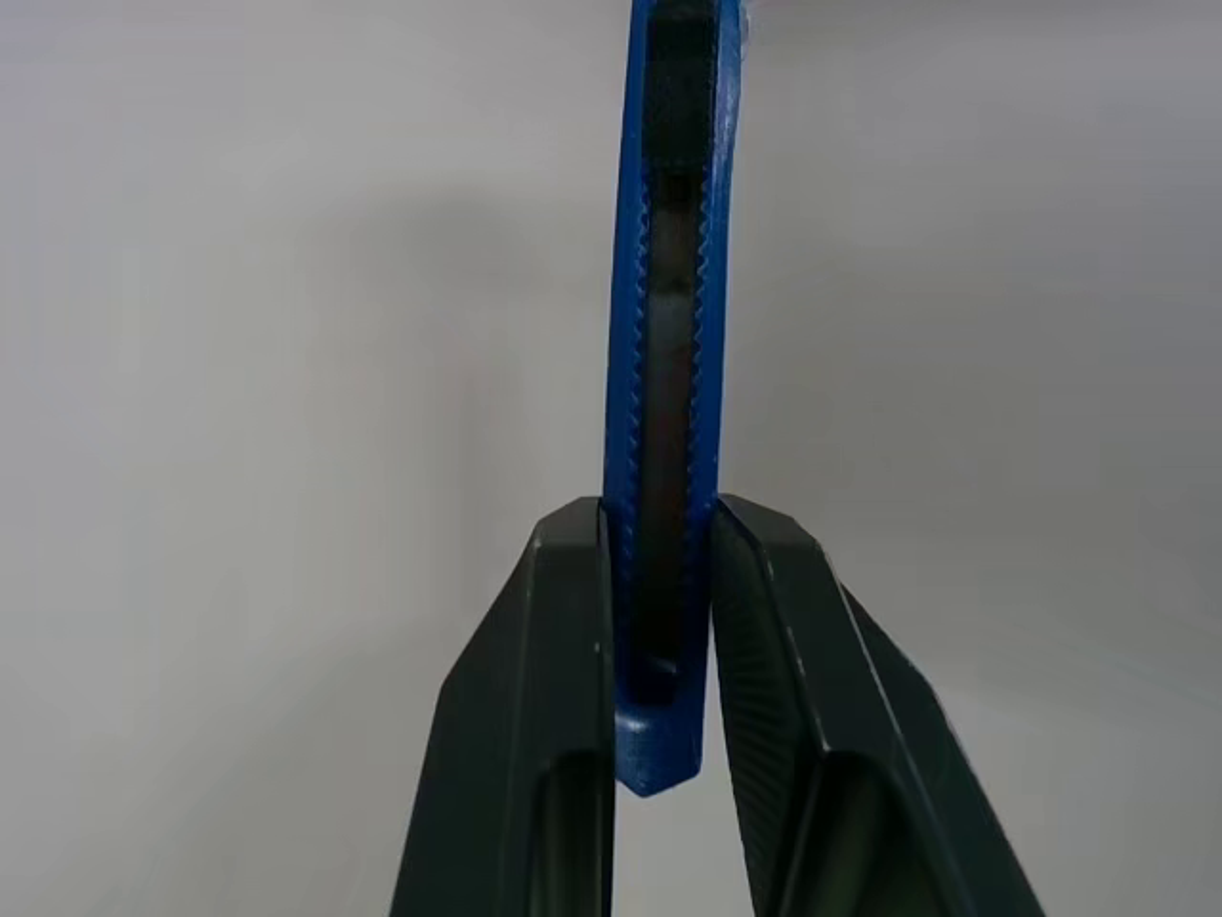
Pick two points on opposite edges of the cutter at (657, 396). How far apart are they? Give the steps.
Actual span ≈ 1.4 cm
Endpoints: (609, 393), (721, 400)
Span in pixels = √((721 − 609)² + (400 − 393)²) = 112 px
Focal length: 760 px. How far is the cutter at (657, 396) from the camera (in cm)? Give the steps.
Depth = focal length × actual span ÷ span in pixels = 760 × 1.4 ÷ 112 = 9.5 cm
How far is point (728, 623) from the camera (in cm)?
8.0
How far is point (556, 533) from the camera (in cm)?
8.0
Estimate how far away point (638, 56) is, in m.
0.094
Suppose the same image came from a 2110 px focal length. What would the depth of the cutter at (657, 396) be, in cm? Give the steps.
Depth = focal length × actual span ÷ span in pixels = 2110 × 1.4 ÷ 112 = 26.4 cm
